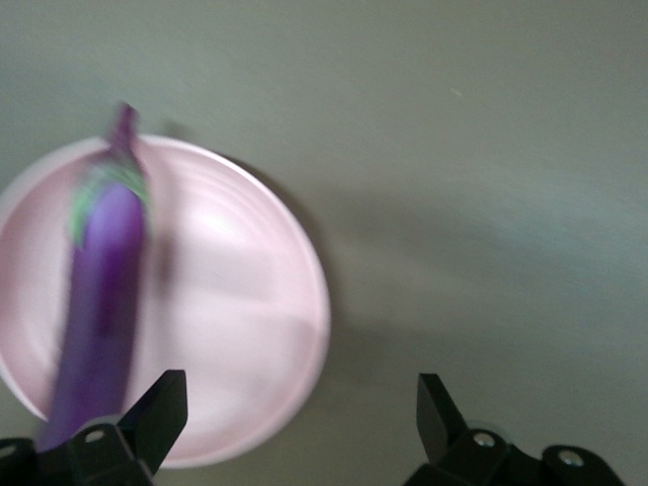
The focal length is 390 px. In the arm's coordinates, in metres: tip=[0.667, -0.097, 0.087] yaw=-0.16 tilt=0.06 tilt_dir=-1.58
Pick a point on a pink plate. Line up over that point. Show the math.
Pink plate: pixel (232, 305)
Spot straight below the gripper: (308, 335)
Error right in the picture ≈ -0.047 m
Error up in the picture ≈ 0.016 m
Picture right, in the arm's axes = (cos(yaw), sin(yaw)) = (cos(-0.16), sin(-0.16)) = (0.987, -0.159)
Picture up, in the arm's axes = (-sin(yaw), cos(yaw)) = (0.159, 0.987)
Move = error right × picture right + error up × picture up = -0.047 × (0.987, -0.159) + 0.016 × (0.159, 0.987) = (-0.044, 0.023) m
New position = tip + move = (0.667, -0.097) + (-0.044, 0.023) = (0.623, -0.074) m
Length of the move = √((-0.044)² + 0.023²) = 0.050 m
Lined up to begin with (within 0.02 m)? 0.050 ≥ 0.02, so no
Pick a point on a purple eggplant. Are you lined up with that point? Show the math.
Purple eggplant: pixel (100, 294)
Spot straight below the gripper: (308, 335)
Error right in the picture ≈ -0.099 m
Error up in the picture ≈ 0.038 m
Picture right, in the arm's axes = (cos(yaw), sin(yaw)) = (cos(-0.16), sin(-0.16)) = (0.987, -0.159)
Picture up, in the arm's axes = (-sin(yaw), cos(yaw)) = (0.159, 0.987)
Move = error right × picture right + error up × picture up = -0.099 × (0.987, -0.159) + 0.038 × (0.159, 0.987) = (-0.092, 0.053) m
New position = tip + move = (0.667, -0.097) + (-0.092, 0.053) = (0.575, -0.044) m
Length of the move = √((-0.092)² + 0.053²) = 0.106 m
Lined up (within 0.02 m)? 0.106 ≥ 0.02, so no
